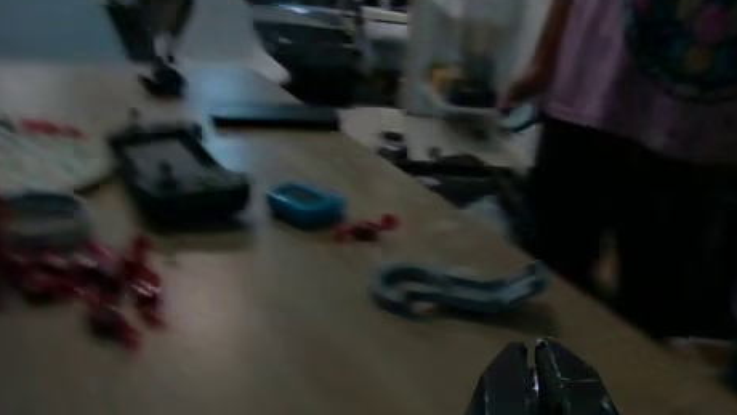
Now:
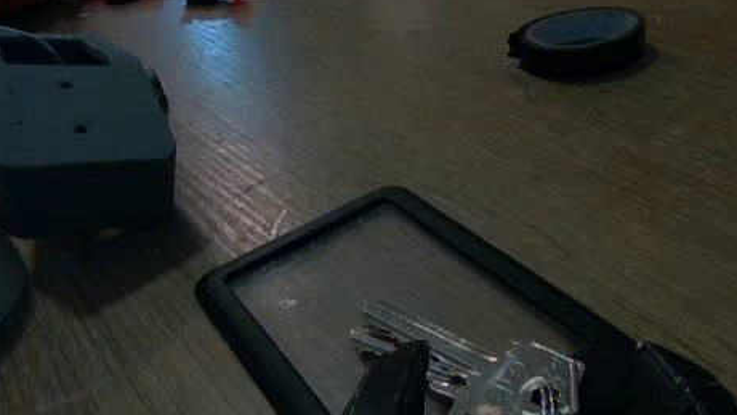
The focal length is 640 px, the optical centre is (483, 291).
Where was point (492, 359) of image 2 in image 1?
out of view
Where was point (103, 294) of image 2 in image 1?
out of view
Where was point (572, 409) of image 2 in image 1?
out of view
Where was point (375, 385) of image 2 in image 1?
on the gripper
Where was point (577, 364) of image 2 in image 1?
out of view
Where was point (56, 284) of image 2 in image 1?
out of view
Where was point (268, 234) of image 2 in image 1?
out of view
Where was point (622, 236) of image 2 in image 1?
out of view
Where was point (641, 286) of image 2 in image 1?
out of view
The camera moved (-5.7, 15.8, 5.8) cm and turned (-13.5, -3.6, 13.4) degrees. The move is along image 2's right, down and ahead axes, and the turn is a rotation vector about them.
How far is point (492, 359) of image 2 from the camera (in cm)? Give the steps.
Match in image 1: out of view, so can't triangulate
Depth ~ 13.9 cm
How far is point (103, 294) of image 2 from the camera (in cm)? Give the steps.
Match in image 1: out of view, so can't triangulate
Depth ~ 17.9 cm
